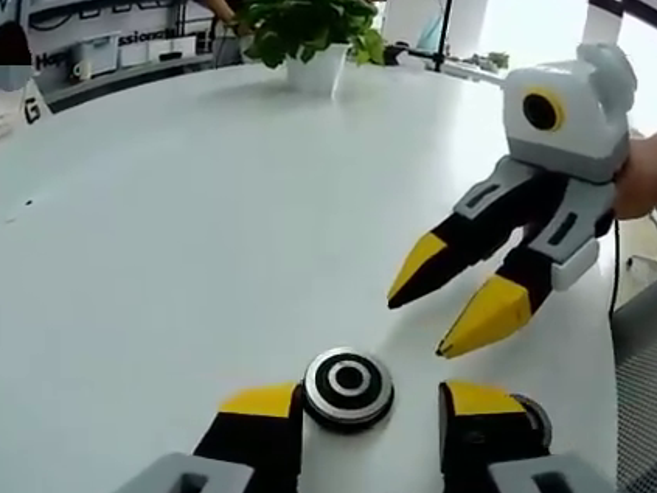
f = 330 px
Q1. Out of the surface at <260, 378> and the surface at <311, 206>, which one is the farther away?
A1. the surface at <311, 206>

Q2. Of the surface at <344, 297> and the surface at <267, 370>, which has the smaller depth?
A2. the surface at <267, 370>

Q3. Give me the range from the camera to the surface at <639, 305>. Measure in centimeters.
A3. around 18.2 centimeters

